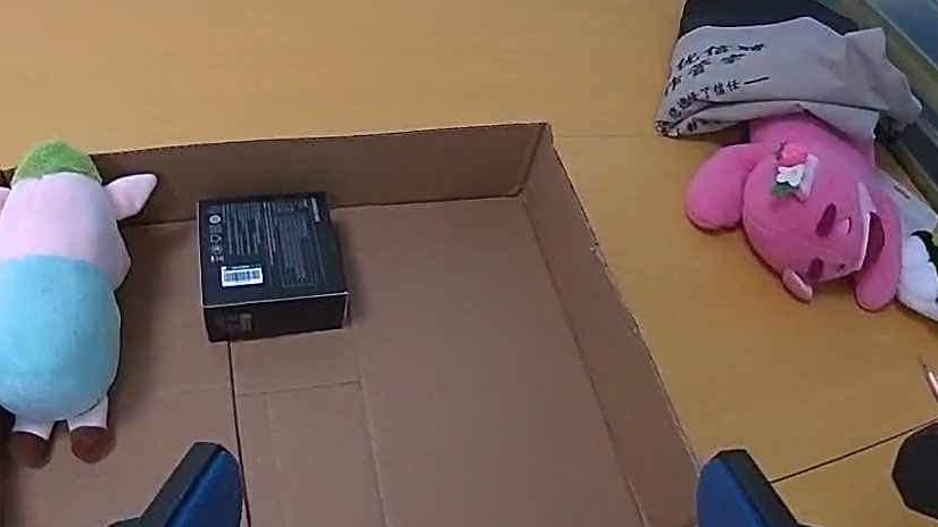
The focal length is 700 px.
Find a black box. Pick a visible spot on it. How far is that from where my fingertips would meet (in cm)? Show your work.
Where the fingertips would meet: at (463, 438), depth ≈ 13.1 cm
Black box: at (272, 262), depth ≈ 45.5 cm
Forward = object depth − fingertip depth = 45.5 − 13.1 = 32.4 cm
Right of the fingertips ≈ -12.8 cm
Down from the fingertips ≈ -3.1 cm
Straight-line distance = √(forward² + right² + down²) = √(32.4² + (-12.8)² + (-3.1)²) = 35.0 cm
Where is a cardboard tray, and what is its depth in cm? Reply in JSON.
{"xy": [582, 257], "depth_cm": 49.1}
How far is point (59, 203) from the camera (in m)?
0.383
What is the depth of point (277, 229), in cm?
47.5
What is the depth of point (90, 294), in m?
0.376
